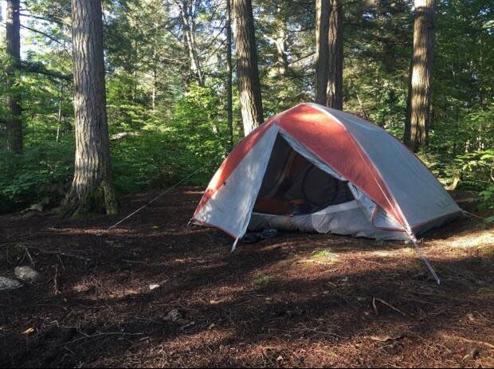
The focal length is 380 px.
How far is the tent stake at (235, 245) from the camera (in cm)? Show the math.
Opposite edges: (237, 238), (232, 252)
True size ≈ 18.3 cm
Size in pixels = √((237 - 232)² + (252 - 238)²) = 15 px
Distance = focal length · true size / size in pixels = 380 · 18.3 / 15 = 463.6 cm
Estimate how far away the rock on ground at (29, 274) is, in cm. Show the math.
Opposite edges: (14, 268), (41, 280)
True size ≈ 26.8 cm
Size in pixels = √((41 - 14)² + (280 - 268)²) = 30 px
Distance = focal length · true size / size in pixels = 380 · 26.8 / 30 = 339.5 cm
